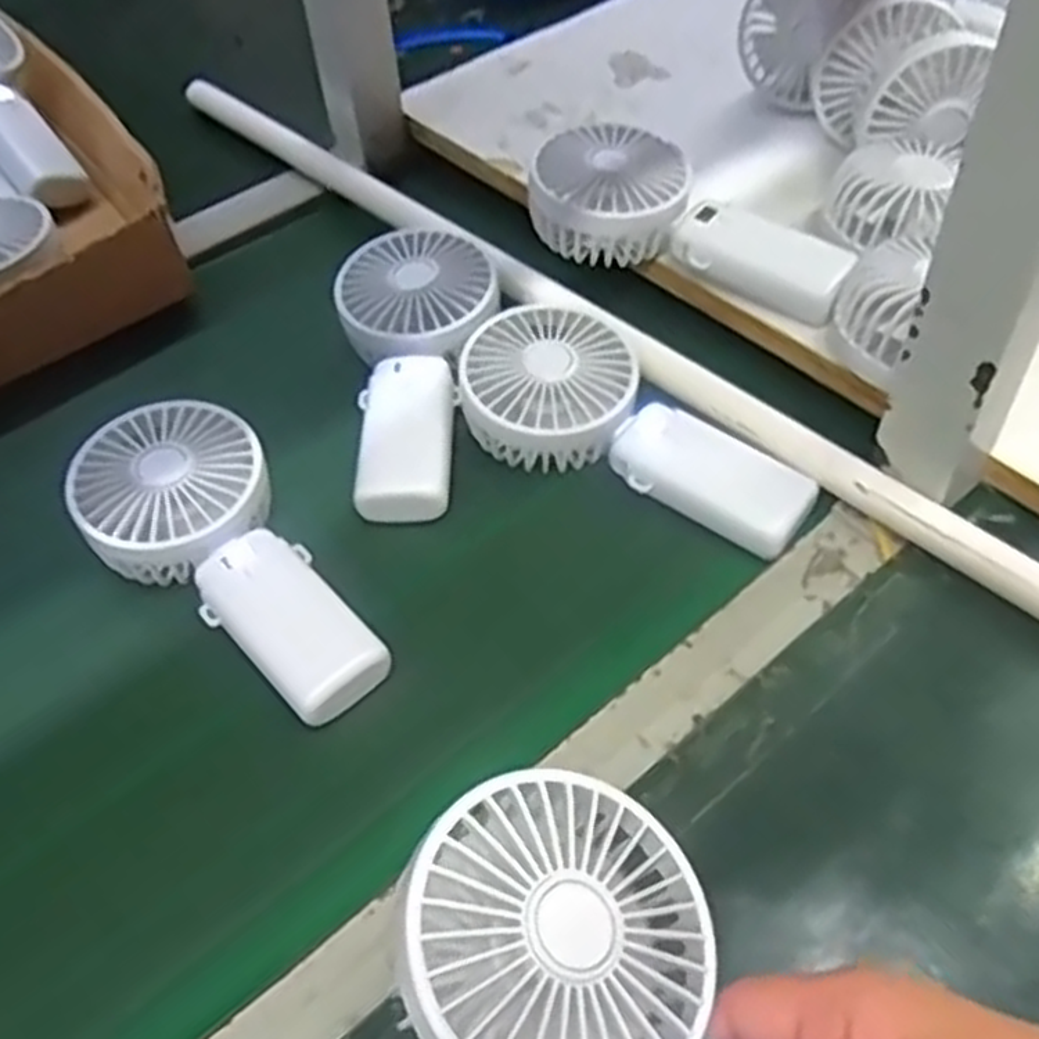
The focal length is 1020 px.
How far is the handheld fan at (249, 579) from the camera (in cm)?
45.8
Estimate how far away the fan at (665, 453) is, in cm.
49.6
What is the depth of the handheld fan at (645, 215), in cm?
55.1
